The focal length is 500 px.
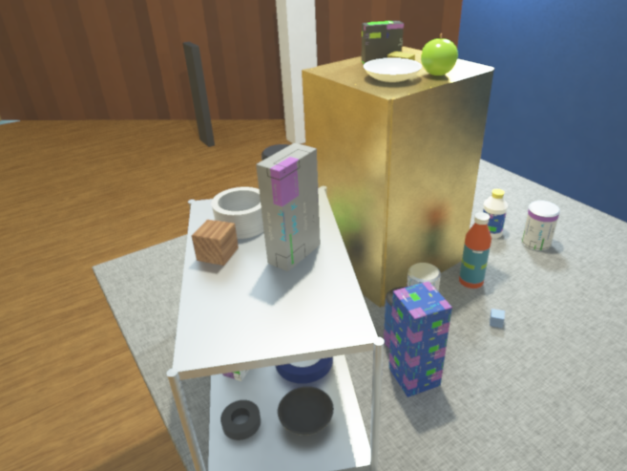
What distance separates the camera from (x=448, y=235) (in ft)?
3.77

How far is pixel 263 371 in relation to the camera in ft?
3.12

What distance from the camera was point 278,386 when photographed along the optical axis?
92.0cm

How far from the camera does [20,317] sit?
2372mm

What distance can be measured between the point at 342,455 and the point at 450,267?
1.914ft

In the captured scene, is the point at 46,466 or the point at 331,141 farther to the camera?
the point at 46,466

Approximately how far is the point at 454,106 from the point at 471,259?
0.35 metres

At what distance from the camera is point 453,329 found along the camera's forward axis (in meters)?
1.04

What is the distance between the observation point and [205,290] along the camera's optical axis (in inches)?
29.00

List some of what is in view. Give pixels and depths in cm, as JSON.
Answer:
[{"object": "block", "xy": [215, 242], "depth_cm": 76.4}, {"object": "bottle", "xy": [475, 252], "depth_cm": 109.4}]

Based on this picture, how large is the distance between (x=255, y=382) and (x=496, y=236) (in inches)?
30.01

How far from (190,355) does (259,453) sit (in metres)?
0.28

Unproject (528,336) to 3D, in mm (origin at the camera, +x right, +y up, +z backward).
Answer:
(446, -210, -1013)

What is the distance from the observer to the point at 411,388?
891mm

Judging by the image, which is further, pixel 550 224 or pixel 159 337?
pixel 550 224

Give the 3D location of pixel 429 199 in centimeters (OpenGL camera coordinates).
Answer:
(24.7, 7.7, -104.2)

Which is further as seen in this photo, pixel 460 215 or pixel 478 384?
pixel 460 215

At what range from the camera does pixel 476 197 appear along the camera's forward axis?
4.939ft
